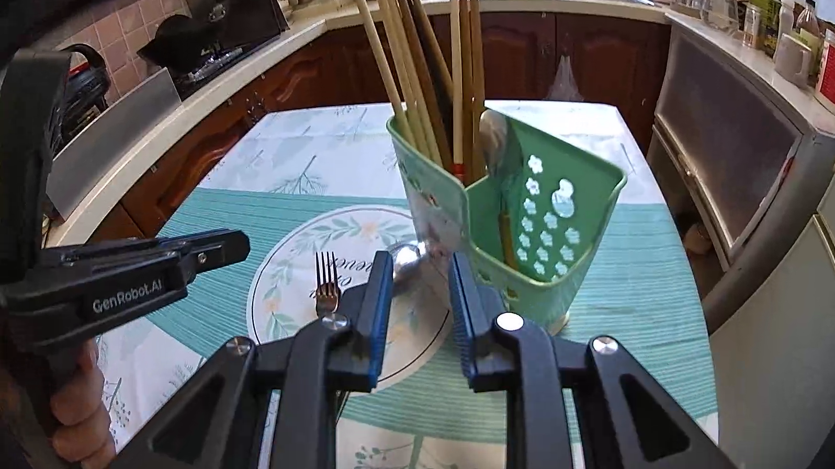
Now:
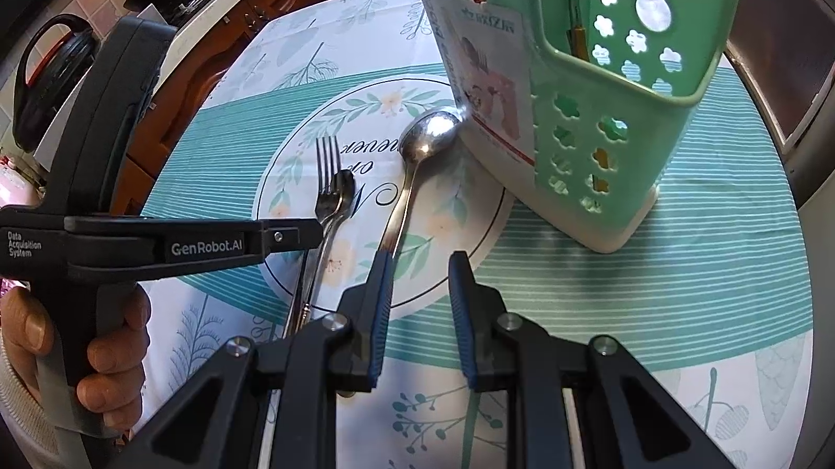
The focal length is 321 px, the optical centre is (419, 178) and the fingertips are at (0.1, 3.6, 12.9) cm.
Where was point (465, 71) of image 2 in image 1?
[425, 234]
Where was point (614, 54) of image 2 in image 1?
[535, 226]
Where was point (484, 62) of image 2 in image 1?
[437, 236]
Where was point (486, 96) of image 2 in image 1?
[437, 255]
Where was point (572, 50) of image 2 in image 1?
[500, 230]
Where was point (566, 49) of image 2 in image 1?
[490, 236]
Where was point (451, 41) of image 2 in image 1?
[417, 212]
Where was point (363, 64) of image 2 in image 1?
[349, 187]
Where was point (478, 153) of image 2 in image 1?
[432, 282]
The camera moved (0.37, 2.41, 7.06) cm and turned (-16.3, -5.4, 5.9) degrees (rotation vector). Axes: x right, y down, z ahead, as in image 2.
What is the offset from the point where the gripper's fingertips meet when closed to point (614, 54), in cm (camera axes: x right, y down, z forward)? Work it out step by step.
Same point in image 1: (535, 226)
Lens distortion: too large to triangulate
Depth ≈ 12.3 cm
Right of the camera ≈ 9.2 cm
Down from the camera ≈ -5.9 cm
Offset = (right, down, depth) − fingertips = (9.2, -5.9, 12.3) − (0.1, 3.6, 12.9) = (9.1, -9.5, -0.6) cm
If I closed now, would that point be between the fingertips? no
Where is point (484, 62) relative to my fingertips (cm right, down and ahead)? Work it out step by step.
Same point in image 1: (437, 236)
Lens distortion: too large to triangulate
Depth ≈ 11.9 cm
Right of the camera ≈ 2.6 cm
Down from the camera ≈ -4.6 cm
Offset = (right, down, depth) − fingertips = (2.6, -4.6, 11.9) − (0.1, 3.6, 12.9) = (2.5, -8.2, -1.0) cm
If I closed now, would that point be between the fingertips? no
